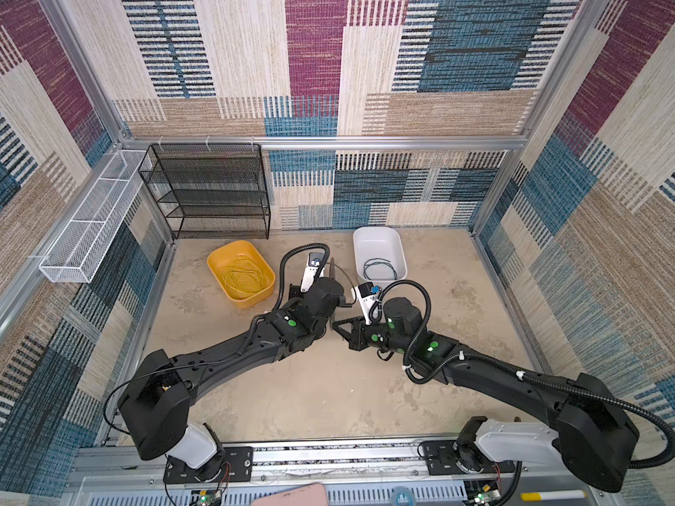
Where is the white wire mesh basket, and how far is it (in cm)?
(79, 253), 71.7 cm
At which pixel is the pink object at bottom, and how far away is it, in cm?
(311, 494), 68.8 cm
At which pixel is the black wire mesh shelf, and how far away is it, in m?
(203, 190), 1.126 m
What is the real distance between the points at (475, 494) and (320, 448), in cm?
35.2
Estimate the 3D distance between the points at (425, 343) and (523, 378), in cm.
17.5
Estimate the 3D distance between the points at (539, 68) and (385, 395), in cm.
96.1
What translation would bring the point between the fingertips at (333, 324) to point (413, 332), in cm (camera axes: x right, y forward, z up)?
14.0, -17.6, 1.9
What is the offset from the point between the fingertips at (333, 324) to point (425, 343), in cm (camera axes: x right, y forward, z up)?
17.1, -15.7, -0.7
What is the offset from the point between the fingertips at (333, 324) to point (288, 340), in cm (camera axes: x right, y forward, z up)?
-9.4, -23.2, 1.7
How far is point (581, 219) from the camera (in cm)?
79.0
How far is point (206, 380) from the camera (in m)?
0.457
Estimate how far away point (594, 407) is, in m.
0.470
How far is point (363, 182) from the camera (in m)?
1.129
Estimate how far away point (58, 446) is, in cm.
70.5
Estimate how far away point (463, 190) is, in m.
1.163
